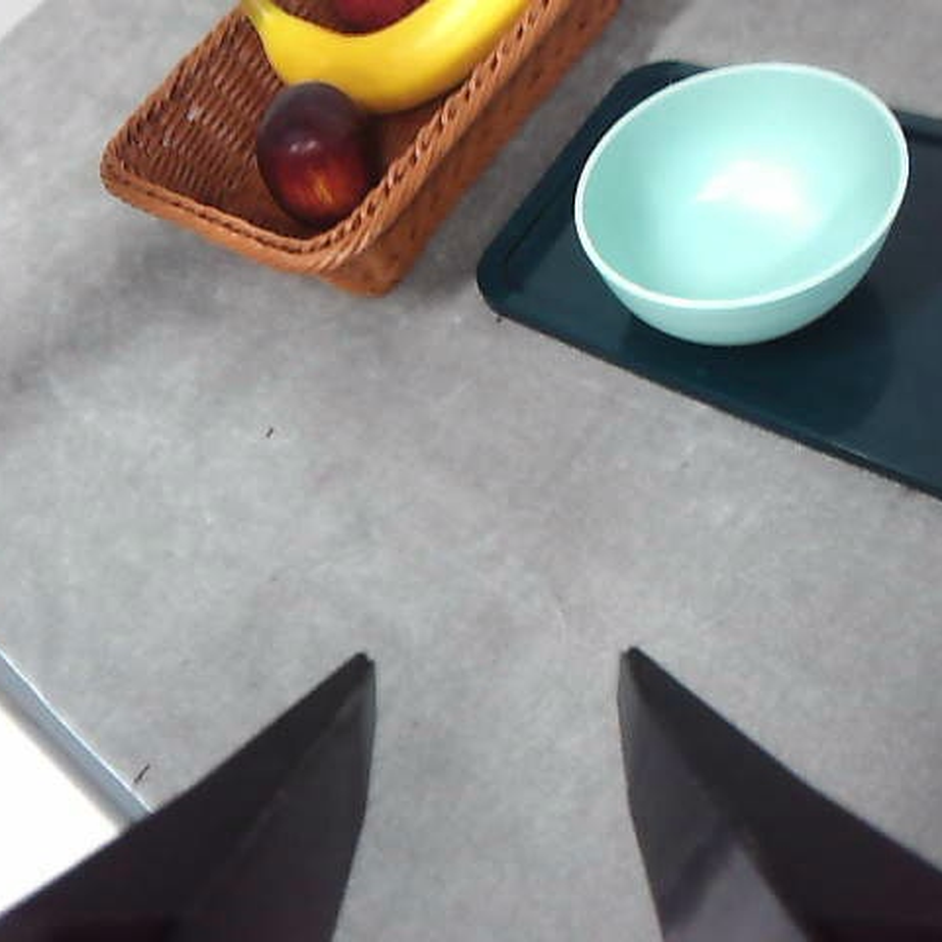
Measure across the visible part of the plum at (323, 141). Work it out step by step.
Physical size ≈ 6.2 cm
Edge pixels: (277, 204), (353, 102)
Apparent size = √((353 - 277)² + (204 - 102)²) = 127 px
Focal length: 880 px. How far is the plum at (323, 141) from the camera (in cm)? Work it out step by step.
Distance from the camera = focal length × physical size / apparent size = 880 × 6.2 / 127 = 43.0 cm
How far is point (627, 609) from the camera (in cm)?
33.0
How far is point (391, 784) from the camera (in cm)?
32.5
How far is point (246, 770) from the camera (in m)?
0.089
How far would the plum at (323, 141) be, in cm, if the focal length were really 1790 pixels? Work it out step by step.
Distance from the camera = focal length × physical size / apparent size = 1790 × 6.2 / 127 = 87.4 cm
